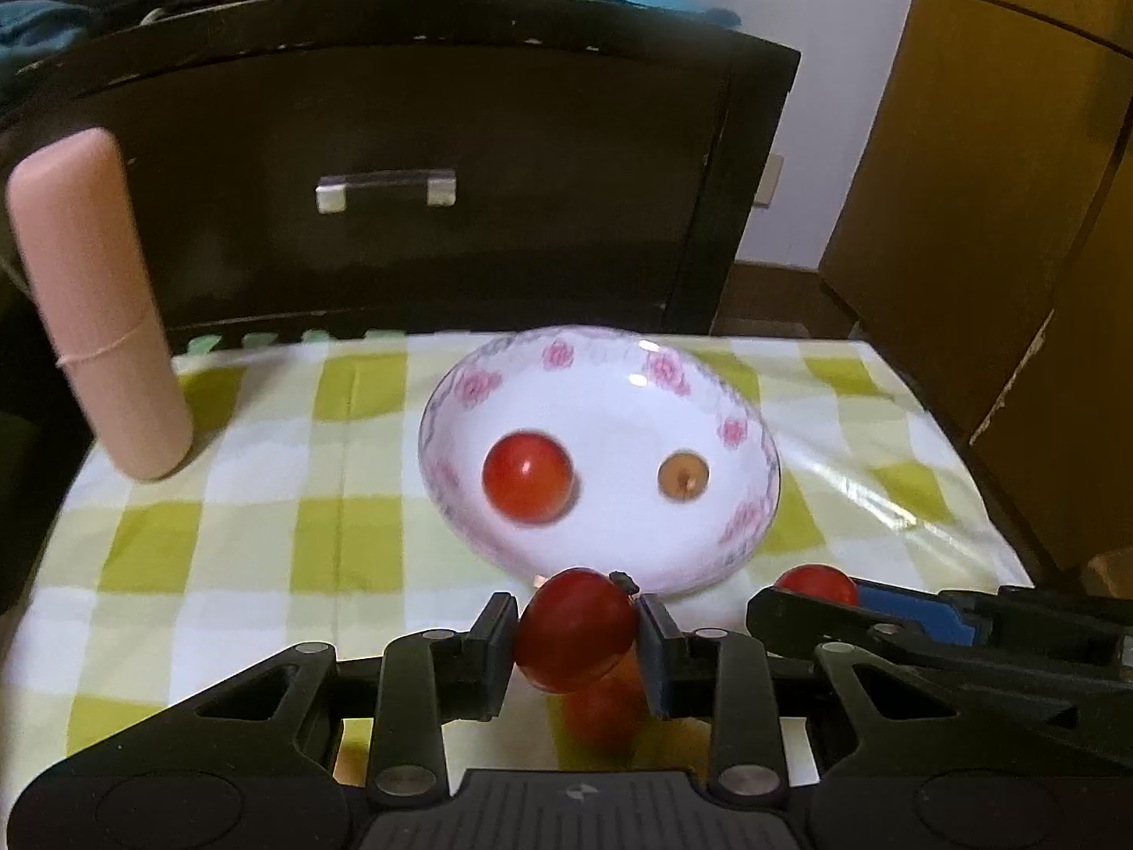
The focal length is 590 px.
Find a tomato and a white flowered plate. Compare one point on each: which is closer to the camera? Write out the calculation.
Tomato: at (575, 631), depth ~ 13.9 cm
White flowered plate: at (619, 399), depth ~ 34.8 cm
Compare the depths: 13.9 < 34.8
Closer: tomato
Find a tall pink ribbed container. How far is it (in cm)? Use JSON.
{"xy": [129, 388], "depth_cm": 22.2}
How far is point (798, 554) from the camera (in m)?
0.300
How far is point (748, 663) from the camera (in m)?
0.093
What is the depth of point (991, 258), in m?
0.603
